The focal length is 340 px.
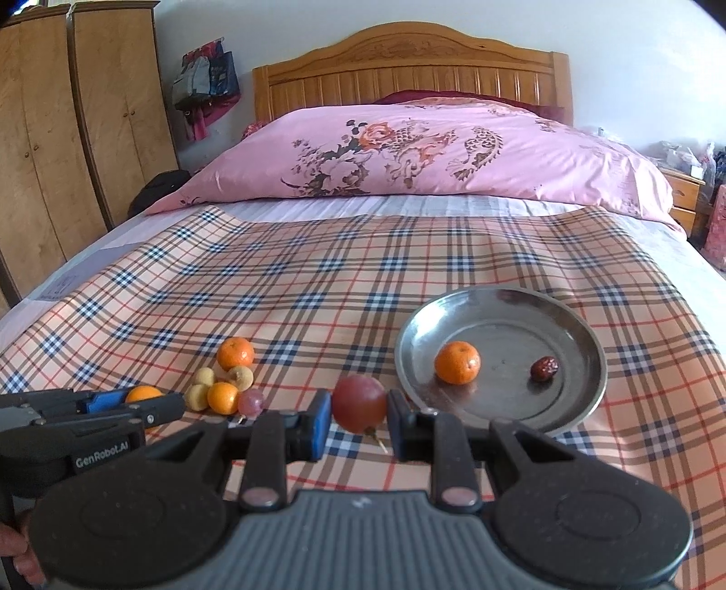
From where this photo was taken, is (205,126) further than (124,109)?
Yes

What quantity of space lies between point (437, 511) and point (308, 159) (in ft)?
3.009

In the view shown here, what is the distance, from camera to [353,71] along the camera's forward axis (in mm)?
1622

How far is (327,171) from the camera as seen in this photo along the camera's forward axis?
0.824 metres

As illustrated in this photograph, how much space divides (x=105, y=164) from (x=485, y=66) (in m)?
2.312

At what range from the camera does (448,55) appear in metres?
1.444

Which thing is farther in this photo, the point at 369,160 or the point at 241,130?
the point at 241,130

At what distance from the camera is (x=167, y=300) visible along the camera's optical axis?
515 millimetres

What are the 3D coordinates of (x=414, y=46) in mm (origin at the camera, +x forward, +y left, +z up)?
(1461, -295, 1551)

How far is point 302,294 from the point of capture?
1.551 feet

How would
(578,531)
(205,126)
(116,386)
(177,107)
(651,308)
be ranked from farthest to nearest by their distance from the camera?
(205,126), (177,107), (116,386), (651,308), (578,531)

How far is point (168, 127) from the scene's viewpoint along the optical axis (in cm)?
190.6

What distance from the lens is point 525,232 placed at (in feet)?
1.781

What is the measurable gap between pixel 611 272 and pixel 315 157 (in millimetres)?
746

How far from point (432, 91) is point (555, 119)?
0.724 metres

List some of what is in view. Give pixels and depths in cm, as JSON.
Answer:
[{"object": "steel plate", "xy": [586, 394], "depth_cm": 24.9}, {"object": "red grape", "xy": [360, 403], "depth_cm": 13.2}]

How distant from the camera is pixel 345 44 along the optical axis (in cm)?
152.5

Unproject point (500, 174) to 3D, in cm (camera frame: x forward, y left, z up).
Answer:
(76.0, -35.2, 36.9)
